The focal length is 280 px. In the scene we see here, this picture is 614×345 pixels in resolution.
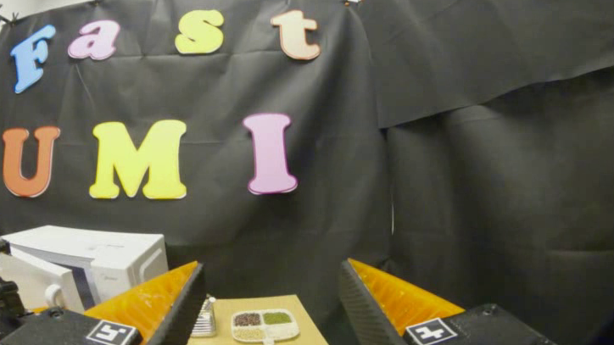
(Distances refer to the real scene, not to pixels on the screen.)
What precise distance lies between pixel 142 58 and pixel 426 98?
1038 millimetres

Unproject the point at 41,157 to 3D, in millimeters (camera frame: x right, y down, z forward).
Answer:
(-958, -48, 631)

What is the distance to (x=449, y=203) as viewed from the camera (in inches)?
28.16

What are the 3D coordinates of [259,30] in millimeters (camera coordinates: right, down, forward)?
(-171, -652, 952)

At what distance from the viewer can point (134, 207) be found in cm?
77.7

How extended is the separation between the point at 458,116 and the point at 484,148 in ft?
0.449

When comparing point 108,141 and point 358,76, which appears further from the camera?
point 358,76

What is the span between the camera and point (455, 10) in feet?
2.029

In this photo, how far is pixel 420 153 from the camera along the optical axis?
823 mm

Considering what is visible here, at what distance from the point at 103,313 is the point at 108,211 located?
90.6 cm

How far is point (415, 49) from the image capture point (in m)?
0.805

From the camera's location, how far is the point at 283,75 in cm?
94.6

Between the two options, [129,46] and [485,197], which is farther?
[129,46]

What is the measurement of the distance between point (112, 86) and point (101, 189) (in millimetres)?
442

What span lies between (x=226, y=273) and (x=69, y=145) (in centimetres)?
77.6

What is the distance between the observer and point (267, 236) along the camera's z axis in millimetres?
876

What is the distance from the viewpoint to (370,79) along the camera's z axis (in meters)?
1.005

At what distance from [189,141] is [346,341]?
41.52 inches

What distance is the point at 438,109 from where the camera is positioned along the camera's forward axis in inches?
29.31

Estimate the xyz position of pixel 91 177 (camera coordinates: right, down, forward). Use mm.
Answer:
(-747, 31, 730)

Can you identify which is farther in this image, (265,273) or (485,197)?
(265,273)
